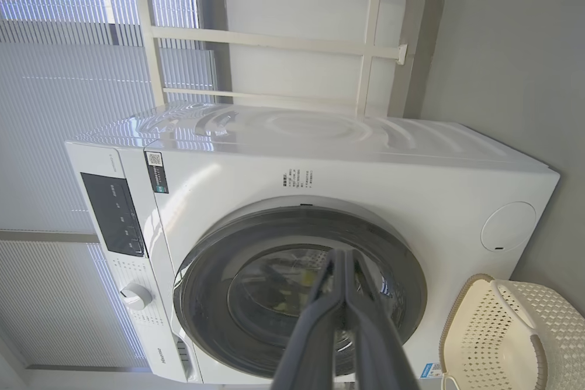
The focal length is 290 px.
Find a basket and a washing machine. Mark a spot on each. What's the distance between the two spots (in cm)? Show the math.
Basket: at (521, 345), depth ≈ 56.1 cm
Washing machine: at (231, 189), depth ≈ 43.9 cm
Gap across the image ≈ 61.2 cm
Depth gap = 56.1 - 43.9 = 12.2 cm
Distance = √(gap across the image² + depth gap²) = √(61.2² + 12.2²) = 62.4 cm
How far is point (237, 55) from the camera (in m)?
0.962
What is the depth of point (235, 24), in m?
0.919
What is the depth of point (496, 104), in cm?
63.4
